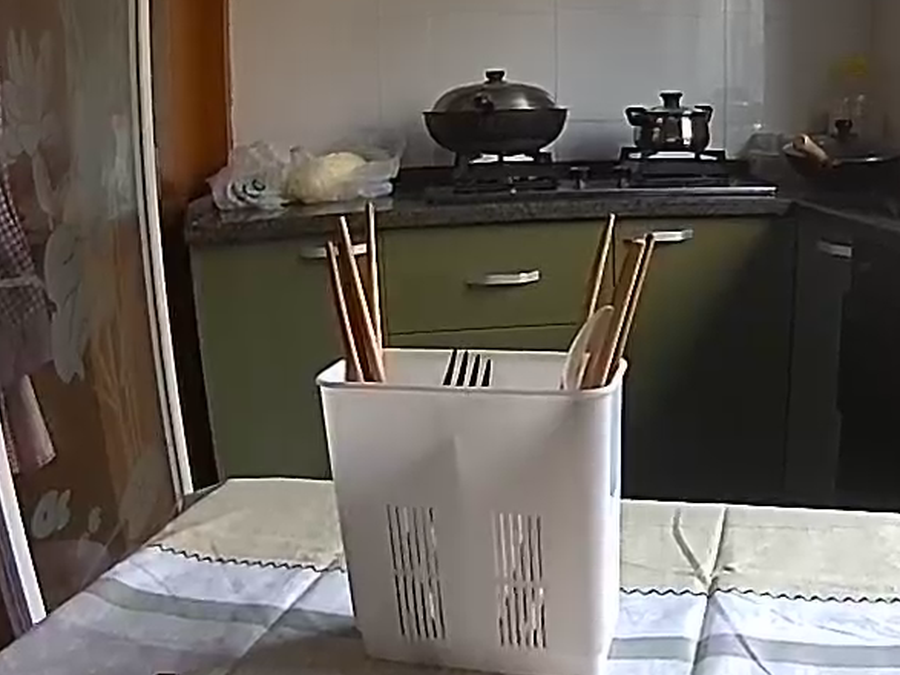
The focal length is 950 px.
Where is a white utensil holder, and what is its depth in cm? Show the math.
Position in the image: (482, 499)
Endpoints: (339, 512), (618, 517)
Apparent size = √((618 − 339)² + (517 − 512)²) = 279 px
Physical size ≈ 14.0 cm
Distance = focal length × physical size ÷ apparent size = 950 × 14.0 ÷ 279 = 47.7 cm
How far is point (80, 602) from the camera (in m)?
0.535
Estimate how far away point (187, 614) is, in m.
0.533
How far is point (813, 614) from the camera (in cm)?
53.0
